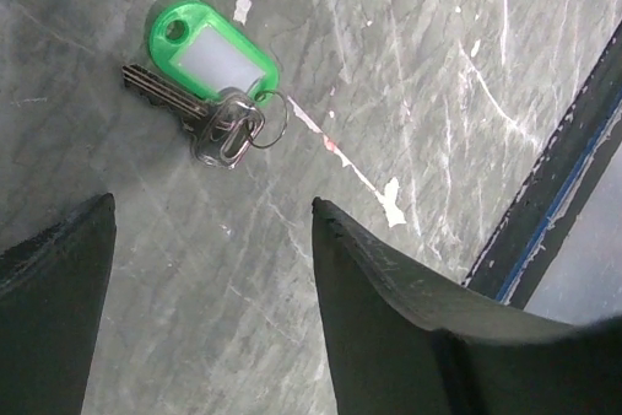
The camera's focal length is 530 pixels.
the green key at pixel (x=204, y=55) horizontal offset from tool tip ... 0.3 cm left
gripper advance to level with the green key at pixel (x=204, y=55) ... 3.5 cm
